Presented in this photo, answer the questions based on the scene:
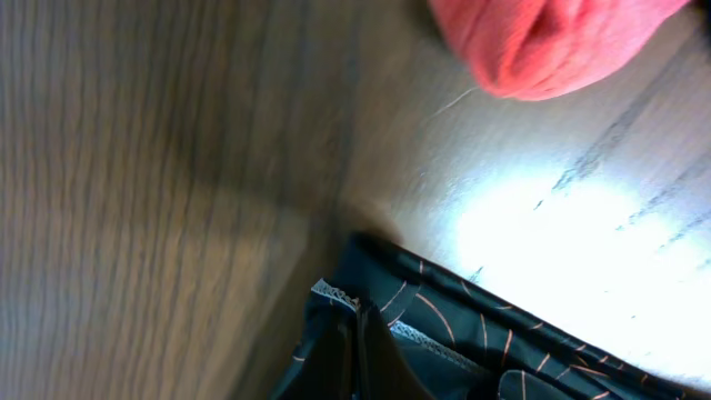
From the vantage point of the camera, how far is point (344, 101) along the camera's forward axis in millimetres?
103

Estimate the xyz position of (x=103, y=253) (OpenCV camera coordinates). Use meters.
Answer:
(-0.092, 0.021, 0.132)

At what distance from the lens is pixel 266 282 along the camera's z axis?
12.8 cm

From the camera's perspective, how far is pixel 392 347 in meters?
0.069

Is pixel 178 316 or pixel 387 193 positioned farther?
pixel 178 316

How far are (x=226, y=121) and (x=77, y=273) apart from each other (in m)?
0.089

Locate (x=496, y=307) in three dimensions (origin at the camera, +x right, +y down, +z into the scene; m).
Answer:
(0.048, 0.036, 0.120)

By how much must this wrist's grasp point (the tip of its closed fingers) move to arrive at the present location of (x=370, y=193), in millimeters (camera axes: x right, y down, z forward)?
(6, -36, 17)

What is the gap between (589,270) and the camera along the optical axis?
11.2 cm

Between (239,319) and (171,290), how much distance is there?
2.7cm

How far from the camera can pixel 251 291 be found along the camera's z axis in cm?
13.0

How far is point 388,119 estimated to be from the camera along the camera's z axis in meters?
0.104

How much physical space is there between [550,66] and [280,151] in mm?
74

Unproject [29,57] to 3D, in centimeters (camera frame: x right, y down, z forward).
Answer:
(-9.9, -4.3, 10.9)

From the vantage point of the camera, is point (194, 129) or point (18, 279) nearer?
point (194, 129)

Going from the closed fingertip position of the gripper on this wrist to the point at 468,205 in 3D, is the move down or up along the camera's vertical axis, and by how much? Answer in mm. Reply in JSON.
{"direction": "up", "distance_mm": 33}

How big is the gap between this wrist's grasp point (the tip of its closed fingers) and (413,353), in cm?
4.2

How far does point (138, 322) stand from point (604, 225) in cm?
16.9

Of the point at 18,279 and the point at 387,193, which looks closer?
the point at 387,193

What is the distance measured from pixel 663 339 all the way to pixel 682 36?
0.308ft

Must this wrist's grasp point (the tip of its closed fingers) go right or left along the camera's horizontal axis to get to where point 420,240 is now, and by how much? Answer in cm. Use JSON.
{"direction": "right", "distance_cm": 2.2}

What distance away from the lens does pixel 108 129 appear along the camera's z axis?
11.5cm

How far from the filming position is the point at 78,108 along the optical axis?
113 millimetres

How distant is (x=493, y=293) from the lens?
119mm

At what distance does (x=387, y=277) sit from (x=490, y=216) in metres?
0.037
